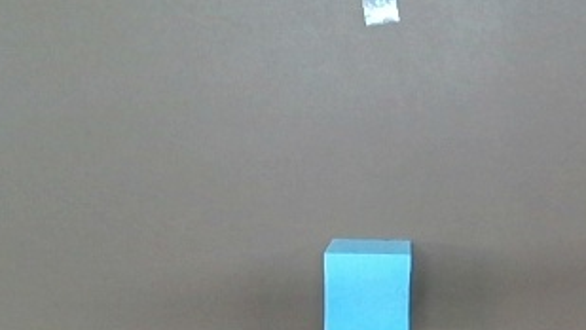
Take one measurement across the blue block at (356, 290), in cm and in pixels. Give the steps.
Actual size ≈ 6.1 cm
Edges: (323, 290), (410, 290)
Size in pixels = 410 − 323 = 87 px
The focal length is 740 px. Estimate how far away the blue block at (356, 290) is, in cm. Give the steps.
Distance from the camera = focal length × actual size ÷ size in pixels = 740 × 6.1 ÷ 87 = 51.9 cm
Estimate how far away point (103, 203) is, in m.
0.559
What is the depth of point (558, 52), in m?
0.533
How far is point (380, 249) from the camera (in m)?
0.533
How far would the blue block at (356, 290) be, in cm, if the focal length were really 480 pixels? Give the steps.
Distance from the camera = focal length × actual size ÷ size in pixels = 480 × 6.1 ÷ 87 = 33.7 cm
